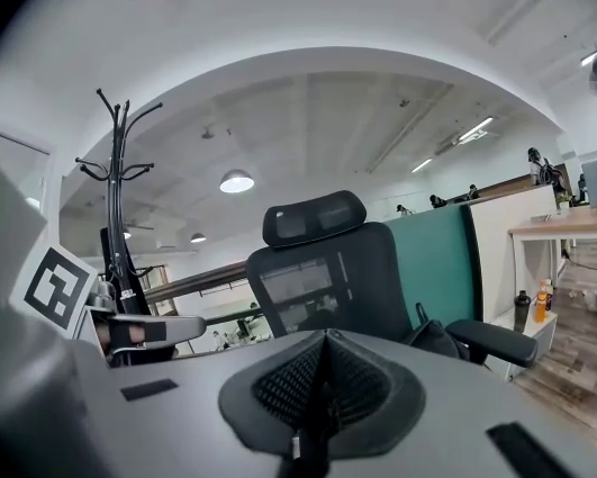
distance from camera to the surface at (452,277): 2.0 feet
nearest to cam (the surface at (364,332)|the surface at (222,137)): the surface at (364,332)
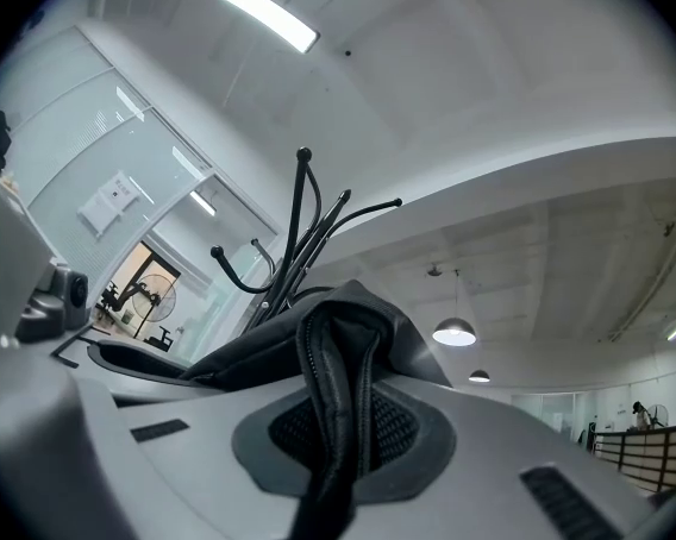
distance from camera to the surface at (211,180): 4.9 feet
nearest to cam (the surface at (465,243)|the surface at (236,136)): the surface at (236,136)
